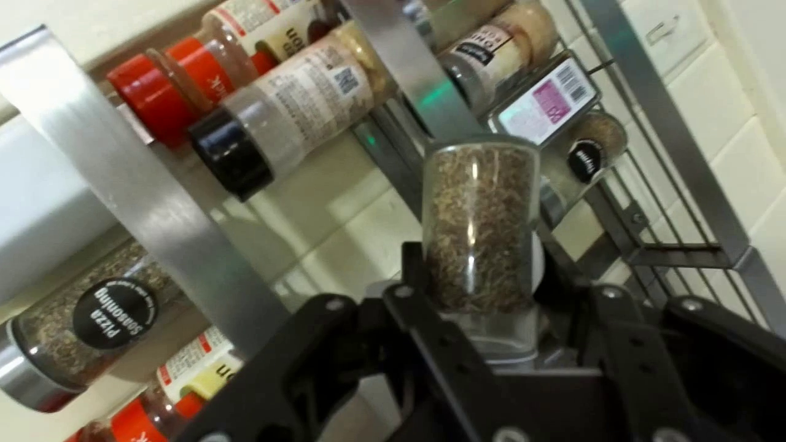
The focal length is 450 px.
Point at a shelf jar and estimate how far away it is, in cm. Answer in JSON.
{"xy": [116, 310], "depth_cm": 19.2}
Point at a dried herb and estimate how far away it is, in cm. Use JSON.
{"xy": [481, 245], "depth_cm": 14.9}
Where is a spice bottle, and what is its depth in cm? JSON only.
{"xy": [481, 215], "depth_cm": 14.9}
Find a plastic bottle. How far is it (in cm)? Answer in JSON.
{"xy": [501, 53], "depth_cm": 27.6}
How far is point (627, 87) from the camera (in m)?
0.268
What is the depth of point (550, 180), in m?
0.281
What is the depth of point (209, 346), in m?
0.223
